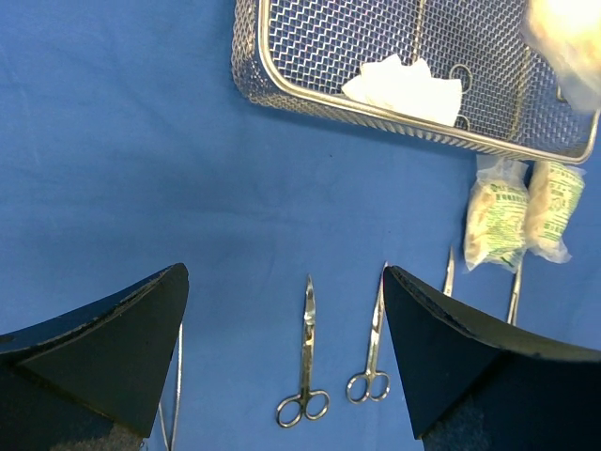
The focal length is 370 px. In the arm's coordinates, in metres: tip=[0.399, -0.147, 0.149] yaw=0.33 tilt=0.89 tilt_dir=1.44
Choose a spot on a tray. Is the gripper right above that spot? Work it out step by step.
Tray: pixel (297, 49)
Where the gripper would land: (207, 234)
Gap right in the picture ≈ 0.067 m
Gap up in the picture ≈ 0.134 m
Picture right, in the arm's axes = (cos(yaw), sin(yaw)) = (cos(0.33), sin(0.33)) = (0.946, 0.324)
Picture up, in the arm's axes = (-sin(yaw), cos(yaw)) = (-0.324, 0.946)
Move = gap right * picture right + gap up * picture up = 0.067 * (0.946, 0.324) + 0.134 * (-0.324, 0.946) = (0.020, 0.148) m
New position = tip + move = (0.399, -0.147) + (0.020, 0.148) = (0.419, 0.001) m
Length of the move = sqrt(0.020^2 + 0.148^2) = 0.149 m
Lined up (within 0.02 m)? 0.149 >= 0.02, so no
